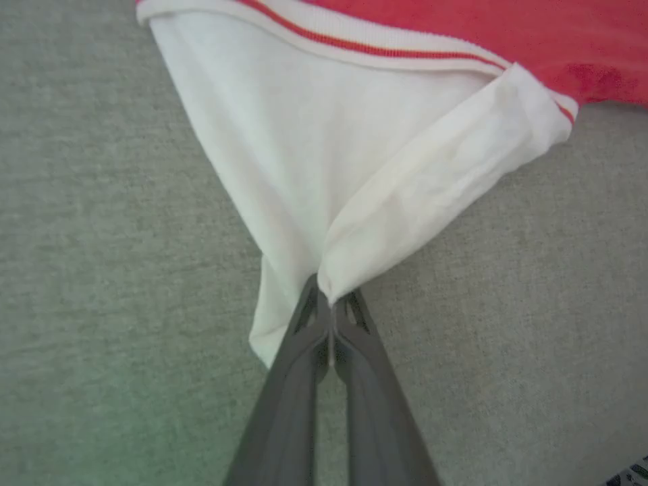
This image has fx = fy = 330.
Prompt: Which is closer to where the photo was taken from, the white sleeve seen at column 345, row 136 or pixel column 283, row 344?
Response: Pixel column 283, row 344

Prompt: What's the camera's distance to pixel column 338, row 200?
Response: 4.2in

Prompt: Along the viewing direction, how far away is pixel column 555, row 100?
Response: 5.0in

